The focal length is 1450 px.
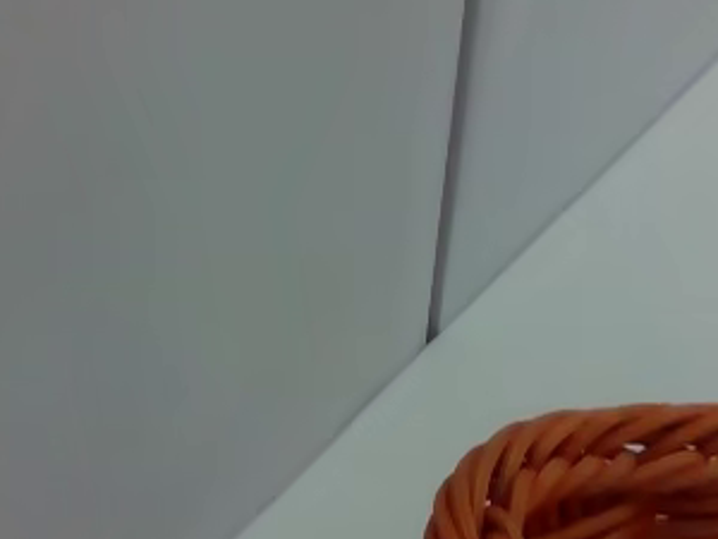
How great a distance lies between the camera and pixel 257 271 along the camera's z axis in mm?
286

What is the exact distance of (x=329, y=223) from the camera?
30.2cm

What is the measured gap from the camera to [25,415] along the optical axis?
240mm

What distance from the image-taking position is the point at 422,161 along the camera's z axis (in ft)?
1.066

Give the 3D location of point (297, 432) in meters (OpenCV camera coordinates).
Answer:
(-0.014, 0.038, 0.337)

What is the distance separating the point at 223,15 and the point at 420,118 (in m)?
0.086

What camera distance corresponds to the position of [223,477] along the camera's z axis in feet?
1.038

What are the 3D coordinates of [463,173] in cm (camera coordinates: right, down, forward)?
(2.4, -2.2, 34.7)

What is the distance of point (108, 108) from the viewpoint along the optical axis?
221 mm

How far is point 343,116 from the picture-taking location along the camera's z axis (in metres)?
0.285

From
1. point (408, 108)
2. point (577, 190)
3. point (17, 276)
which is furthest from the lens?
point (577, 190)

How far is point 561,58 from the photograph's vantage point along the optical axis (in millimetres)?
362

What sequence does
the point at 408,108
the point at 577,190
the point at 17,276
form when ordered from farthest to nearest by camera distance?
the point at 577,190 > the point at 408,108 > the point at 17,276

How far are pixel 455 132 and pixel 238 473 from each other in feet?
0.296

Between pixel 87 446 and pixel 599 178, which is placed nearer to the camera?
pixel 87 446

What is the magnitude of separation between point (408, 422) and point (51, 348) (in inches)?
5.38

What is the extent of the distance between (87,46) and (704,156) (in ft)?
0.855

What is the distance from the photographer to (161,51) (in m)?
0.226

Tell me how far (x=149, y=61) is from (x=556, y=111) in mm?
173

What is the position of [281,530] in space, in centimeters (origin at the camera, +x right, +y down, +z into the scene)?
(-1.8, 6.0, 33.2)

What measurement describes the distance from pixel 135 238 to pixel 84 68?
4.0 cm

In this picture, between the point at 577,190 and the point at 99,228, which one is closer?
the point at 99,228

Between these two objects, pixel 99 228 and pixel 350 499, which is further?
pixel 350 499
